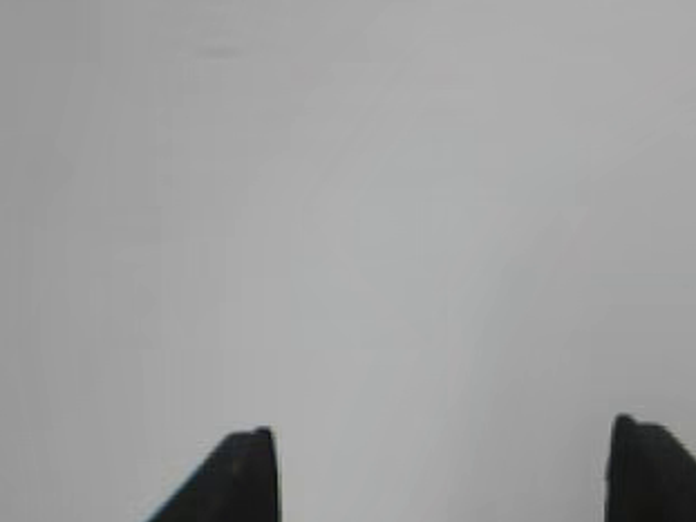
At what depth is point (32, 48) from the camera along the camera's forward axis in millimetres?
476

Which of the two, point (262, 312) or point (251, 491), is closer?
point (251, 491)

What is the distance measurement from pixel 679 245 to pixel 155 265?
0.194m

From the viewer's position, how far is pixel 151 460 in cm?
36.4

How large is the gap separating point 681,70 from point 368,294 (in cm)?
17.2

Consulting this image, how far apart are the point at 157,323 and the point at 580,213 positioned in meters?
0.161

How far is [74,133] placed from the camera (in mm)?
448

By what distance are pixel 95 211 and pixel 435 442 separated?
159mm

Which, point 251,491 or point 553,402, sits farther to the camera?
point 553,402

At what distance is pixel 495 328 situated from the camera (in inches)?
15.20

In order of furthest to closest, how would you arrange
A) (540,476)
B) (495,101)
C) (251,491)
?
(495,101)
(540,476)
(251,491)

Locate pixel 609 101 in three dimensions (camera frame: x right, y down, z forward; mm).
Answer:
(108, -66, 445)

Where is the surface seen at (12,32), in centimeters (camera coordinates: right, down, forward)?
(-14.0, -9.6, 48.2)

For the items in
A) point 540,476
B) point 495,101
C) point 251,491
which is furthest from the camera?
point 495,101

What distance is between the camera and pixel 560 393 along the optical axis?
37.0 cm

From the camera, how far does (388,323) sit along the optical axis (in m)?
0.389

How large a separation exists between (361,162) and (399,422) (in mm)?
115

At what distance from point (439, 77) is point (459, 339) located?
0.128m

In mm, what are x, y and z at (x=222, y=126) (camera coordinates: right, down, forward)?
(-50, -54, 447)

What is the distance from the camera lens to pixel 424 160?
43.2cm

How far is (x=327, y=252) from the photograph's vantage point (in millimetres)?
408

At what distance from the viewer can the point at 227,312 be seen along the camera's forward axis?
39.6 centimetres
